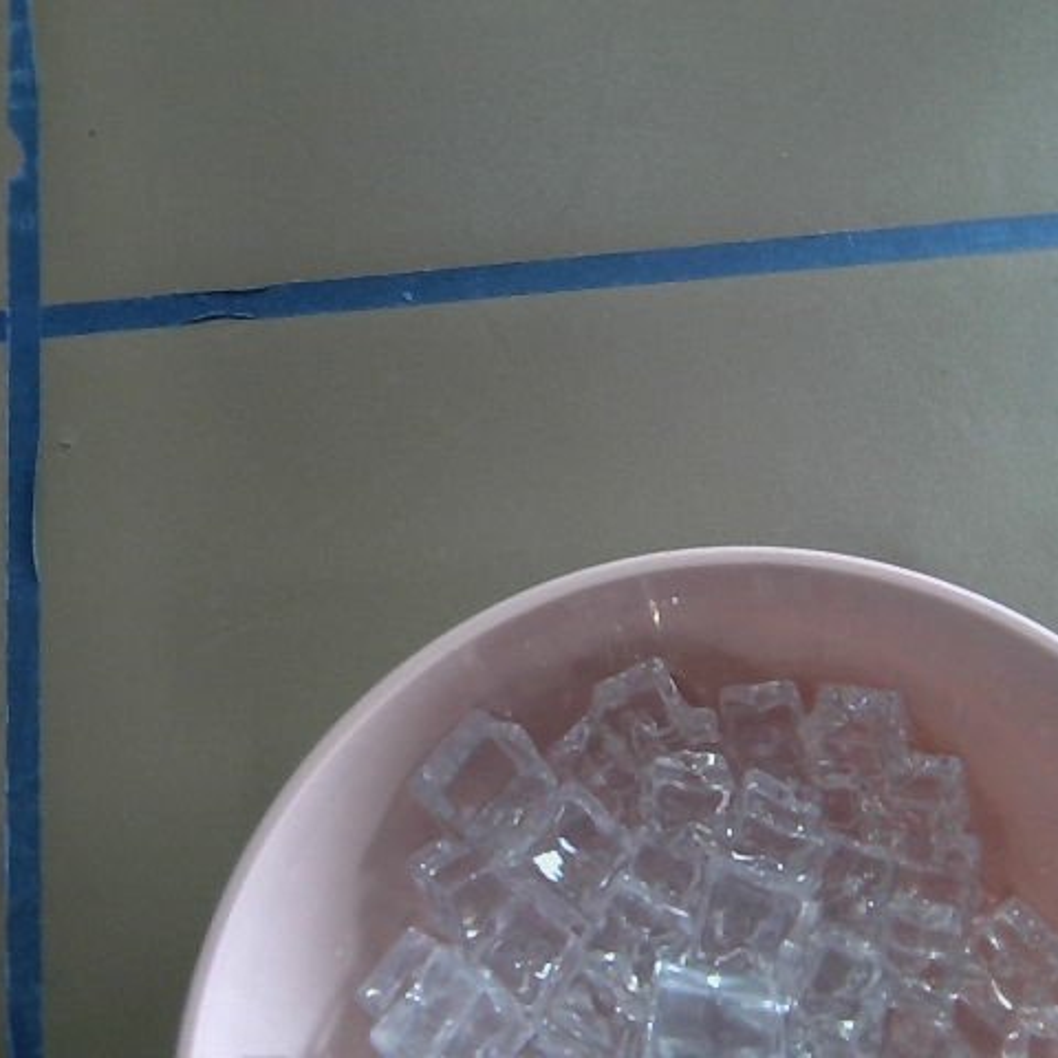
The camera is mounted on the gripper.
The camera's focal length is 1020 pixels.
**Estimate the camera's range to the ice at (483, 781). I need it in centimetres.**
It's 23.8 cm away.

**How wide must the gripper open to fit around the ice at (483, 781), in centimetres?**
I'd estimate 2.9 cm.

